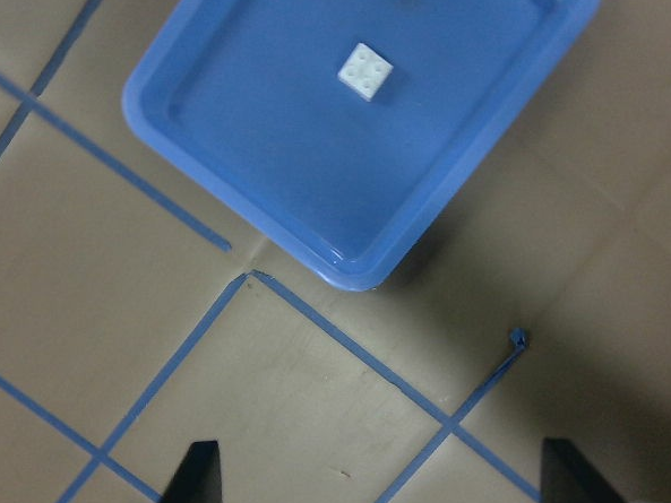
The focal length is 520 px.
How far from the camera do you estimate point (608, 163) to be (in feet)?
1.496

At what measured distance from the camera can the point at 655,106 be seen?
1.471ft

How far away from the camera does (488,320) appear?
478 mm

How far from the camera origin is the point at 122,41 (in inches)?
18.03

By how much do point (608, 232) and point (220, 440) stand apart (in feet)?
1.335

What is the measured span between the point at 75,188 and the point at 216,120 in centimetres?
14.3

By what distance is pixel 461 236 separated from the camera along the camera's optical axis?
1.539 feet

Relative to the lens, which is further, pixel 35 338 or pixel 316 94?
pixel 35 338

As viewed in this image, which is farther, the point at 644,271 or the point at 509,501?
the point at 509,501

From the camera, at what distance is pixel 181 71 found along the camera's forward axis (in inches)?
17.90

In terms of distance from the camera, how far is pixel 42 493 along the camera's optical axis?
20.34 inches

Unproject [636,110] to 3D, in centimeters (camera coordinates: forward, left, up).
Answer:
(44.9, -25.9, 12.2)

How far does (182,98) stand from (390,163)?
0.190 metres

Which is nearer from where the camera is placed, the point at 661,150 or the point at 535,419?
the point at 661,150

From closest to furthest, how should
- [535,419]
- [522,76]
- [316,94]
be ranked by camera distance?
[522,76] → [316,94] → [535,419]

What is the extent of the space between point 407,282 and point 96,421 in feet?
1.070

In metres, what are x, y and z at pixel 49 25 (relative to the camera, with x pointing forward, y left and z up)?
(0.459, 0.248, 0.196)

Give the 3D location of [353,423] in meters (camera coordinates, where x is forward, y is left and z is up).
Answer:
(0.496, -0.017, -0.163)

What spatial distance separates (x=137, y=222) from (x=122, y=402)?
175mm

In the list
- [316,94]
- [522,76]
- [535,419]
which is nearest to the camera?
[522,76]

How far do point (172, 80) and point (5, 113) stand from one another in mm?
156

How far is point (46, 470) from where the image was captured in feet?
1.685

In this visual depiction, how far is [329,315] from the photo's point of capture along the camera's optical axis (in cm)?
48.3
